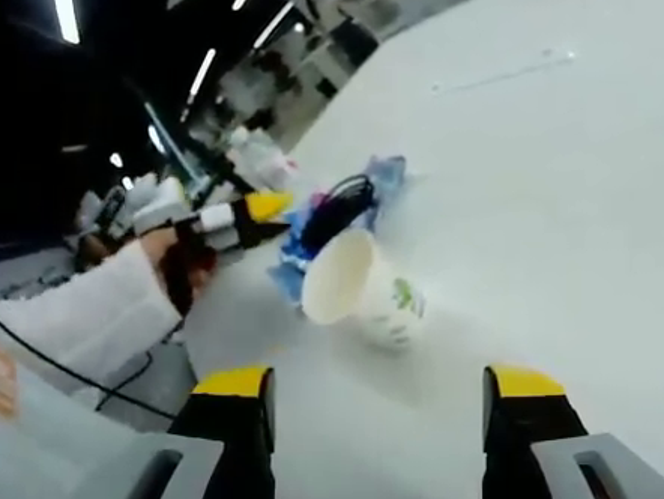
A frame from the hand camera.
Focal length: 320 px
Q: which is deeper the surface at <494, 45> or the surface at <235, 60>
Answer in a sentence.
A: Of the surface at <494, 45> and the surface at <235, 60>, the one farther from the camera is the surface at <235, 60>.
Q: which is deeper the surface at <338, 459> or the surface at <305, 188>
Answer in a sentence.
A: Of the surface at <338, 459> and the surface at <305, 188>, the one farther from the camera is the surface at <305, 188>.
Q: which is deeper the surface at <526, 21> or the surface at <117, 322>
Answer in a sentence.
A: Of the surface at <526, 21> and the surface at <117, 322>, the one farther from the camera is the surface at <526, 21>.
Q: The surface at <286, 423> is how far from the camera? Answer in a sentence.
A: The depth at the surface at <286, 423> is 27.8 centimeters.
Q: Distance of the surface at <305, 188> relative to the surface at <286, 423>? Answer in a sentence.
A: The estimated distance from the surface at <305, 188> to the surface at <286, 423> is 31.2 centimeters.
